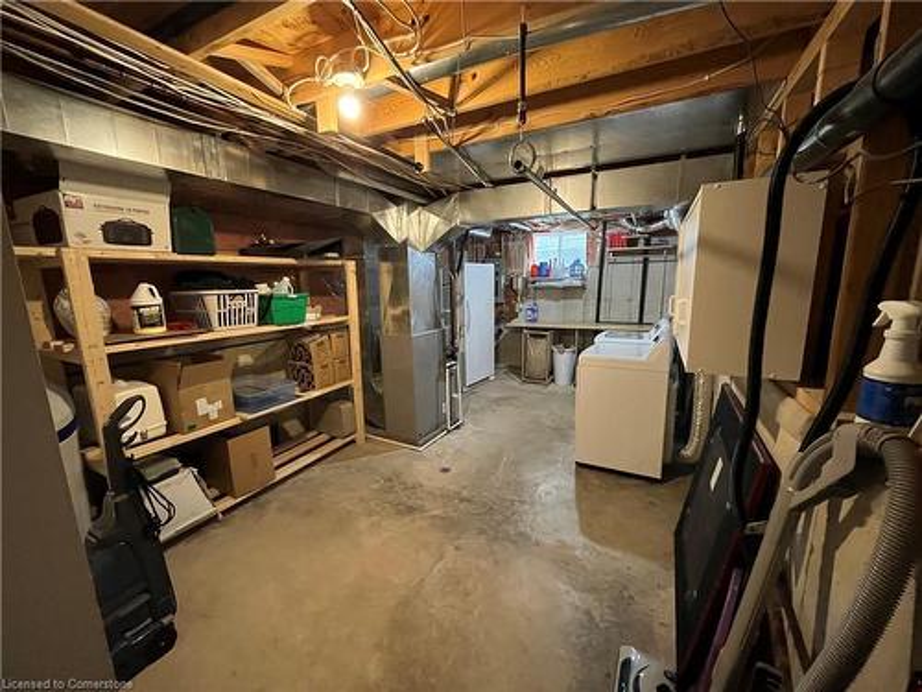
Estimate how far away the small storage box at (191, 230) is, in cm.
214.3
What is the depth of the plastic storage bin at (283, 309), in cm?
263.5
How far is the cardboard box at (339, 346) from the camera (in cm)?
321.9
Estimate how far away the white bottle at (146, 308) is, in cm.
204.7
